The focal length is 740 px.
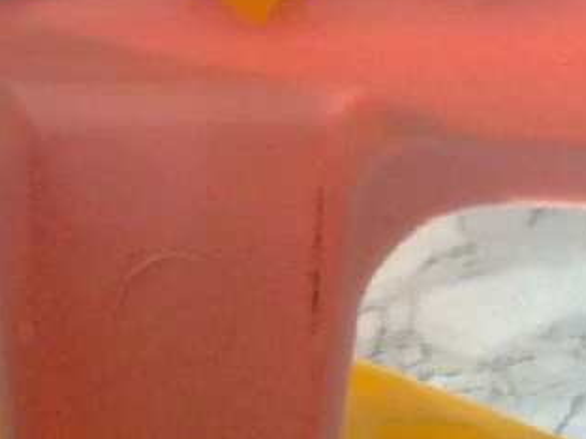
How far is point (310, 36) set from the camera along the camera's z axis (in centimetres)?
6.8

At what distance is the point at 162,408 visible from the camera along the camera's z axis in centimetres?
6.2

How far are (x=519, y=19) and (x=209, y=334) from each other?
41 millimetres

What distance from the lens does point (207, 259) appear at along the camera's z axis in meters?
0.06

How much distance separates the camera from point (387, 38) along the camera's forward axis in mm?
69

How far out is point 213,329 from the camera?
0.06 m

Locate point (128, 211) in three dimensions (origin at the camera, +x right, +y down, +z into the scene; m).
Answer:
(-0.012, -0.001, 0.055)

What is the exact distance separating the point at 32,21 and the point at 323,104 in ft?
0.10

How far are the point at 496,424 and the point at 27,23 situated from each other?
59mm

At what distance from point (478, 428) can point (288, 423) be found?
0.02 metres

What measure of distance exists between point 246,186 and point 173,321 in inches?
0.50

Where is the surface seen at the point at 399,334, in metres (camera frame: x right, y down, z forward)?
(0.018, 0.020, 0.137)

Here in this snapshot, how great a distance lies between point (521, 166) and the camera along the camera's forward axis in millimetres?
52

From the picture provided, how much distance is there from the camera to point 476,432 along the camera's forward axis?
2.88 inches

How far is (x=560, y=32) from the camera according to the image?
0.228 feet

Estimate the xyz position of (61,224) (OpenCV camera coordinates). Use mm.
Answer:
(-17, 0, 54)

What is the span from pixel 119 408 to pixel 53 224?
0.058 ft

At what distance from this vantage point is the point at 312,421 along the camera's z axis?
2.51 inches
